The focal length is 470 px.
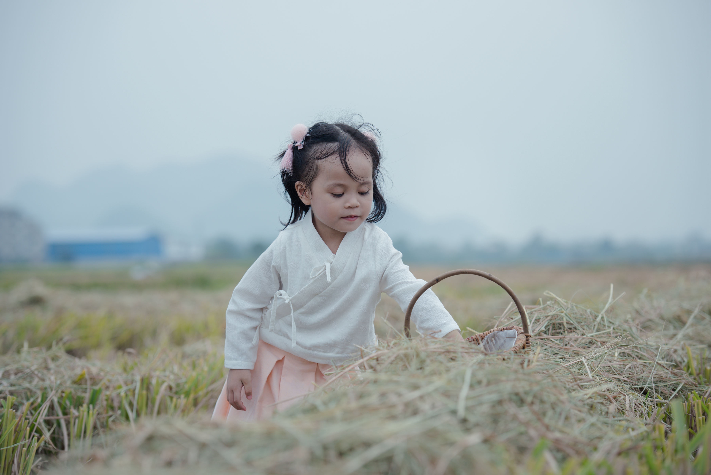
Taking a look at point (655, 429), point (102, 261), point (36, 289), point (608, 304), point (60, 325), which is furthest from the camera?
point (102, 261)

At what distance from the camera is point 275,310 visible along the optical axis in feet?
6.66

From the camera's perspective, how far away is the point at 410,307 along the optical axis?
1.71 m

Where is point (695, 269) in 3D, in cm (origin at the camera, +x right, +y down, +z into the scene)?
(576, 54, 789)

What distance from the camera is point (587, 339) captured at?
2.08 meters

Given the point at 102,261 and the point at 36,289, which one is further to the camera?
the point at 102,261

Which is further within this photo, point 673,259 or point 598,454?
point 673,259

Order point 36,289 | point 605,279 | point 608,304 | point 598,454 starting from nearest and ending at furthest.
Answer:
point 598,454
point 608,304
point 36,289
point 605,279

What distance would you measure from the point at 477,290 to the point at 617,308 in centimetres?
590

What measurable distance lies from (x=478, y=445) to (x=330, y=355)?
3.61 feet

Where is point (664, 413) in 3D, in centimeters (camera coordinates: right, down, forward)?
(119, 68, 179)

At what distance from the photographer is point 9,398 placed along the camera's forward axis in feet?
6.50

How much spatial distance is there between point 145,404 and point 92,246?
6430 centimetres

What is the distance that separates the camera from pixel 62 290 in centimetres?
759

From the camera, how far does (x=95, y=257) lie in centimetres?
5662

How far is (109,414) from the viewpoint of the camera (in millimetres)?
2248

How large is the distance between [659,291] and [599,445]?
3.74 meters

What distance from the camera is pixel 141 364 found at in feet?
9.20

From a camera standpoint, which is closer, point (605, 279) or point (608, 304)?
point (608, 304)

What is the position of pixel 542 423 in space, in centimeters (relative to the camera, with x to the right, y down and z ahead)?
(44, 44, 109)

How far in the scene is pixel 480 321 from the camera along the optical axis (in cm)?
352

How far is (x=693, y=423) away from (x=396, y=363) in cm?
121

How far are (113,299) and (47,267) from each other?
2935 centimetres
